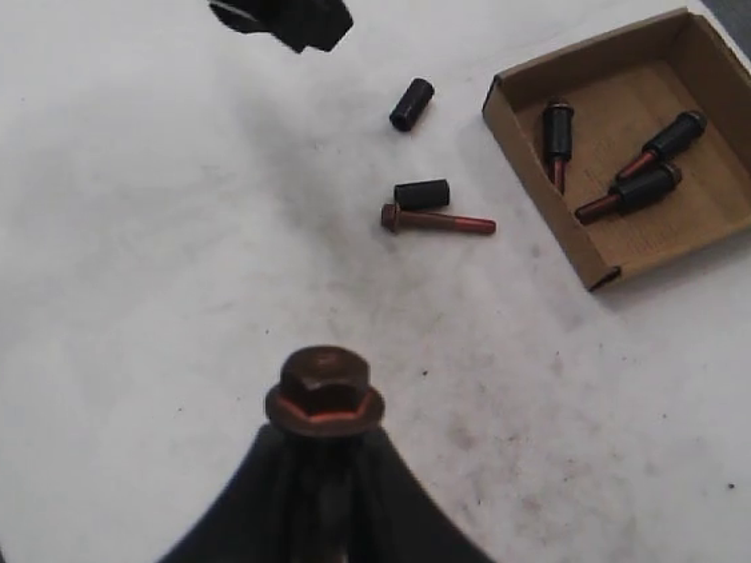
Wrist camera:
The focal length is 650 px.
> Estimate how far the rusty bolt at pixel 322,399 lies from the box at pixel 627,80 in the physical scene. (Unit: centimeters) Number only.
45.7
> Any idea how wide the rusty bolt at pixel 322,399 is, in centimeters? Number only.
1.8
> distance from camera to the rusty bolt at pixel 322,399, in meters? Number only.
0.102
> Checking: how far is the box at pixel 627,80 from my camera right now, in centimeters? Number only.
46.9
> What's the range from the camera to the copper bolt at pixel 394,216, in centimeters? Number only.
41.2
